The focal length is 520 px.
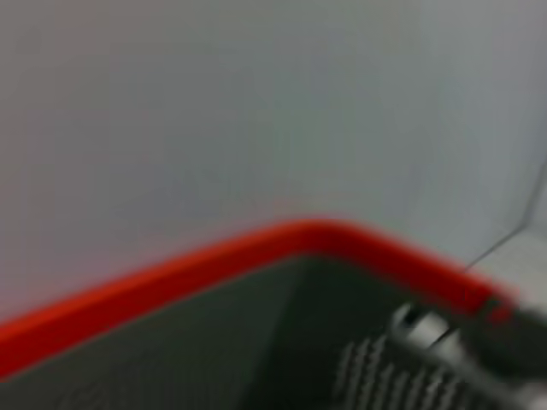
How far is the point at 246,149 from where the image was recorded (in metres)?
0.302

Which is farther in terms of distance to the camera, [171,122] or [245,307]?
[245,307]

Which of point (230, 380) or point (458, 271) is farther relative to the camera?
point (230, 380)

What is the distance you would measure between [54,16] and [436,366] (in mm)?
289

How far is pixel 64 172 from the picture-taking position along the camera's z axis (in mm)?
230

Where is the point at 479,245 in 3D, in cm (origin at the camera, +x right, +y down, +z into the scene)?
(27.2, 4.8, 67.7)

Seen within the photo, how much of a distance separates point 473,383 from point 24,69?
29.5 cm

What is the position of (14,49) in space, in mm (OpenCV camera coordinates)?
(-95, -60, 197)

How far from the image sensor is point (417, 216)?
506 mm

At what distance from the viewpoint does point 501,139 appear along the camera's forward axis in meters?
0.577

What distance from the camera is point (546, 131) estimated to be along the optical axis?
680 millimetres

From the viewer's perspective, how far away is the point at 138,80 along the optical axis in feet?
0.775

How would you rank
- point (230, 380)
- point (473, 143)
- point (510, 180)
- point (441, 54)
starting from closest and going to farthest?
point (230, 380) < point (441, 54) < point (473, 143) < point (510, 180)

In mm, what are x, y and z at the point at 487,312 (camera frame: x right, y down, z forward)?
(126, 60, 301)

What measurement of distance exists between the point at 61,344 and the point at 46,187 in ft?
0.253

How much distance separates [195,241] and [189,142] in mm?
62

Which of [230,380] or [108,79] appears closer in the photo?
[108,79]

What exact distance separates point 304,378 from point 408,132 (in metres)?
0.212

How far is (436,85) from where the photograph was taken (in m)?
0.425

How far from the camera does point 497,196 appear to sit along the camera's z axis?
64.8 cm

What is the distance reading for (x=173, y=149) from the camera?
0.265 meters

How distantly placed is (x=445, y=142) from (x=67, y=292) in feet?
1.178

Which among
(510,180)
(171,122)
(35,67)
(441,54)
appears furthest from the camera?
(510,180)
